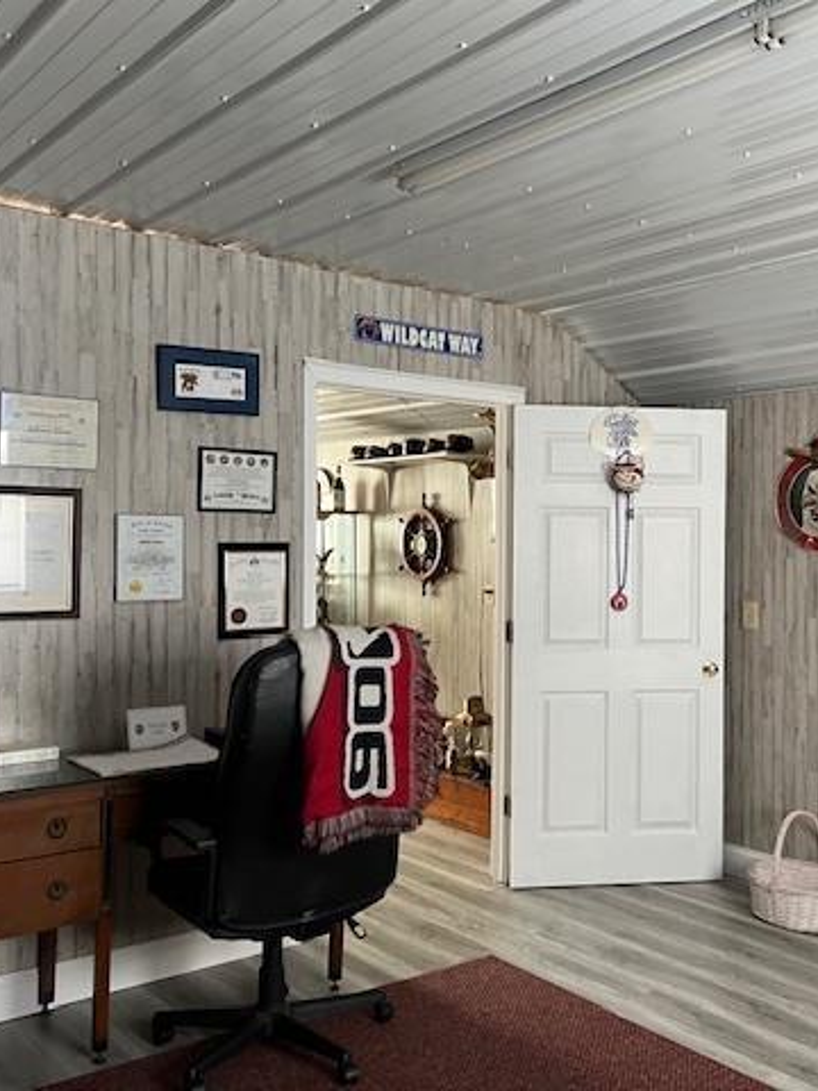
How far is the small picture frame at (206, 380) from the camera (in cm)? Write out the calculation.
Endpoints: (154, 377), (260, 384)
Physical size ≈ 37.2 cm
Apparent size = √((260 − 154)² + (384 − 377)²) = 106 px
Focal length ≈ 1120 px
Depth = focal length × physical size / apparent size = 1120 × 37.2 / 106 = 393.1 cm
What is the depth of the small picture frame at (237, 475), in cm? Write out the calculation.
Endpoints: (196, 481), (277, 481)
Physical size ≈ 29.1 cm
Apparent size = 277 − 196 = 81 px
Depth = focal length × physical size / apparent size = 1120 × 29.1 / 81 = 402.4 cm
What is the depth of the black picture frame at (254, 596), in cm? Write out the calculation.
Endpoints: (253, 542), (253, 637)
Physical size ≈ 34.1 cm
Apparent size = 637 − 542 = 95 px
Depth = focal length × physical size / apparent size = 1120 × 34.1 / 95 = 402.0 cm
